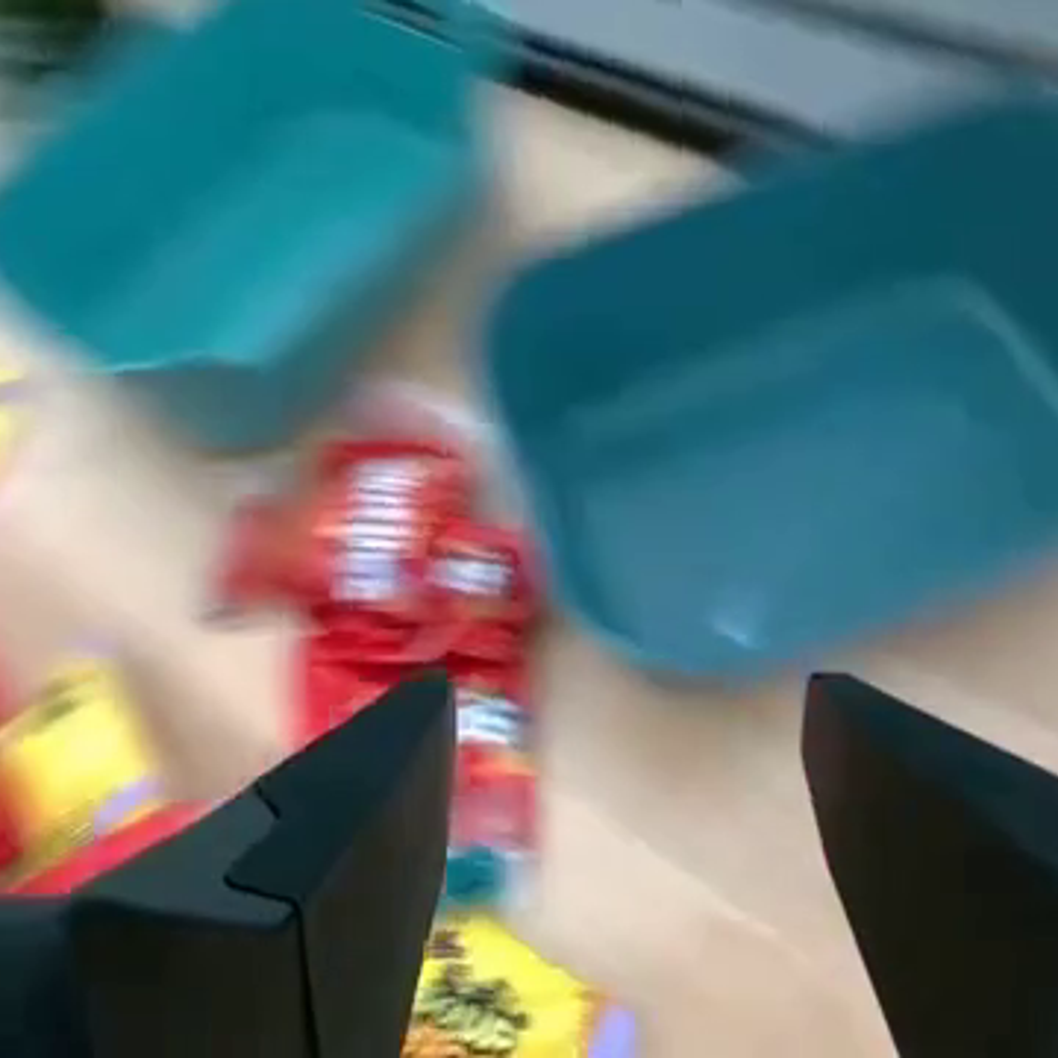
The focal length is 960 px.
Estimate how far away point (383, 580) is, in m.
0.326
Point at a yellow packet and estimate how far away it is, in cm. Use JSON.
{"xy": [74, 768], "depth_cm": 31.9}
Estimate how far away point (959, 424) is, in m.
0.327
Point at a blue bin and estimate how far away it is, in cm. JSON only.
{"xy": [850, 383], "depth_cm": 34.1}
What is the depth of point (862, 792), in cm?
9.0
